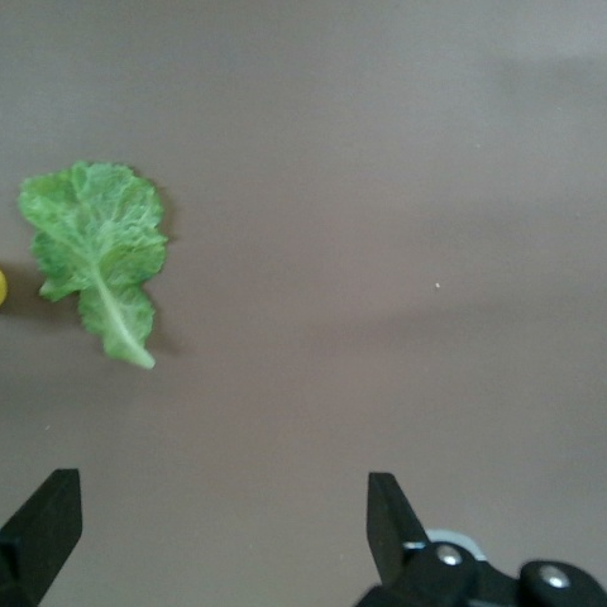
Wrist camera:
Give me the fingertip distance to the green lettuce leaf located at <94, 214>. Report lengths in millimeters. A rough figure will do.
285 mm, roughly.
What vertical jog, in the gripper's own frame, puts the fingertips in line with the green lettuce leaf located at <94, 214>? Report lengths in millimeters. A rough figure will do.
Shift 105 mm up.
